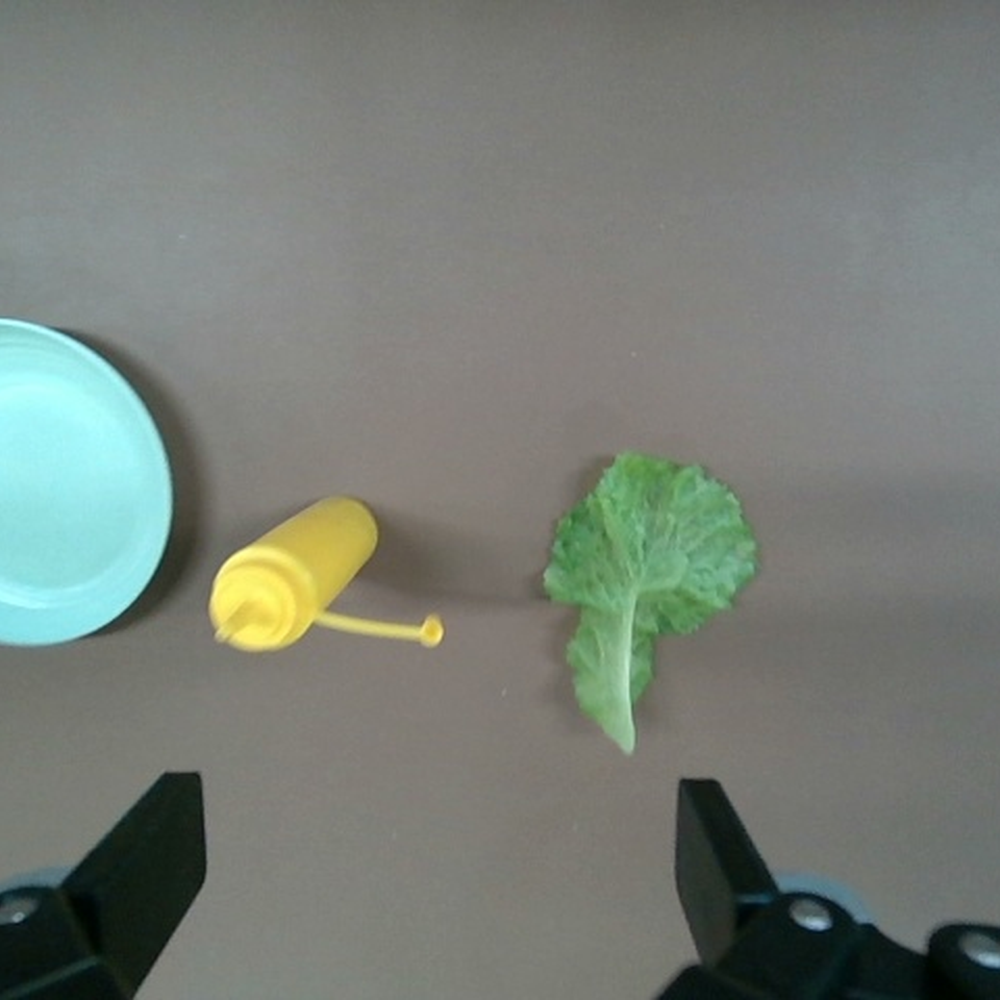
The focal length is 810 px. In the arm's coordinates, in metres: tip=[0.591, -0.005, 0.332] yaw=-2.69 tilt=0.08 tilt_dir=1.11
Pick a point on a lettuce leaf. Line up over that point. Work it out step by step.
Lettuce leaf: pixel (646, 563)
Going straight down, the gripper lands at: (514, 510)
Offset right in the image ≈ 0.077 m
Offset up in the image ≈ -0.027 m
Image right, in the arm's axes = (cos(yaw), sin(yaw)) = (cos(-2.69), sin(-2.69)) = (-0.900, -0.436)
Image up, in the arm's axes = (-sin(yaw), cos(yaw)) = (0.436, -0.900)
Move = offset right * image right + offset up * image up = 0.077 * (-0.900, -0.436) + (-0.027) * (0.436, -0.900) = (-0.081, -0.009) m
Target = tip + move = (0.591, -0.005) + (-0.081, -0.009) = (0.510, -0.014) m
Length of the move = sqrt((-0.081)^2 + (-0.009)^2) = 0.081 m
Lined up before moving (within 0.02 m)? 0.081 >= 0.02, so no
